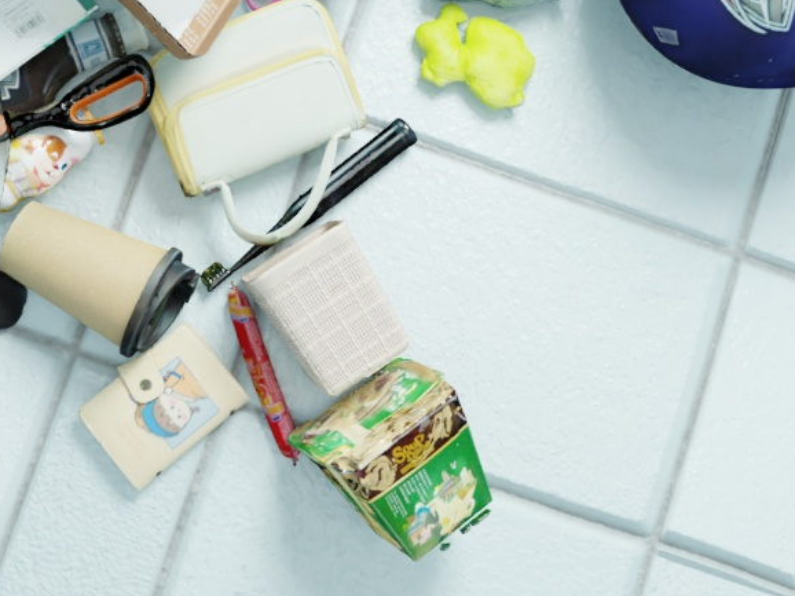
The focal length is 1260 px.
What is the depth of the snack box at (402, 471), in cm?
97.3
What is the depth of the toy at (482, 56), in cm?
105.7
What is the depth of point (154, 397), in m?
0.99
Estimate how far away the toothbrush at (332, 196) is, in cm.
103.3
